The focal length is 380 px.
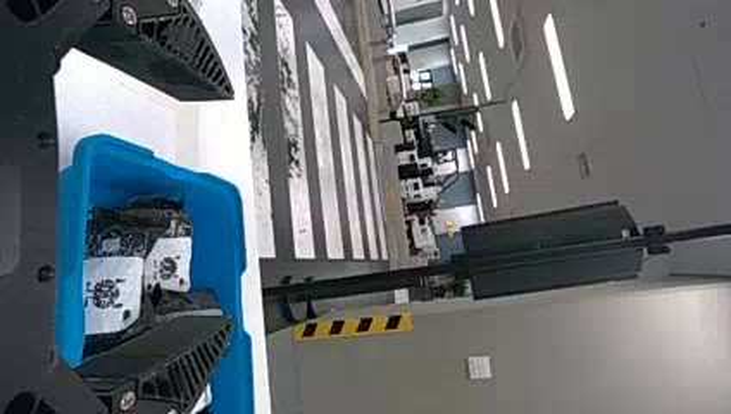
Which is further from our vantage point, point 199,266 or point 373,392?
point 373,392

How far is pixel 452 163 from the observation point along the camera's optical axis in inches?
391.64

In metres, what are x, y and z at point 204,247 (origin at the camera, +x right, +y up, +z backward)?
(-0.225, -0.057, -0.503)

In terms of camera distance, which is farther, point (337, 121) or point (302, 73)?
point (337, 121)

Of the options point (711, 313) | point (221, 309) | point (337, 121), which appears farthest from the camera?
point (337, 121)

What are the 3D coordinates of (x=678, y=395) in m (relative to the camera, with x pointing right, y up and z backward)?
(1.660, -1.032, -2.011)

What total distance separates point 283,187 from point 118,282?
8.036 feet

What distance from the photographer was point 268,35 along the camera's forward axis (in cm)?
286.8

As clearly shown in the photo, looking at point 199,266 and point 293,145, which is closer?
point 199,266

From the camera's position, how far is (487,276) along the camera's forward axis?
165.7cm

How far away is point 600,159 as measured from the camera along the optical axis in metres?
3.746

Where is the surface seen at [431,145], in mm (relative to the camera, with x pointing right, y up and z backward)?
(1579, 1554, -9779)

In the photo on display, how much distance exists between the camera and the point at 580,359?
6.989ft

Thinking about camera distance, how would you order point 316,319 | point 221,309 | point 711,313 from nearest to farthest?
point 221,309, point 711,313, point 316,319

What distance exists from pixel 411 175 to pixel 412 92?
2232 mm

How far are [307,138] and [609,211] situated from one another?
252.0 cm

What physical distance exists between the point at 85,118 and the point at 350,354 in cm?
228.4

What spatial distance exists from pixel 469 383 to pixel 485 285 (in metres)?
0.901

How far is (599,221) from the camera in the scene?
1.607m

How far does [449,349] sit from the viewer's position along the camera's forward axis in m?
2.288

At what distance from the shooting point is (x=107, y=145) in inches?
12.78

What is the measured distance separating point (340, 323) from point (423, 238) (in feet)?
24.323

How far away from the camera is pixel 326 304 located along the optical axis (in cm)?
326.2
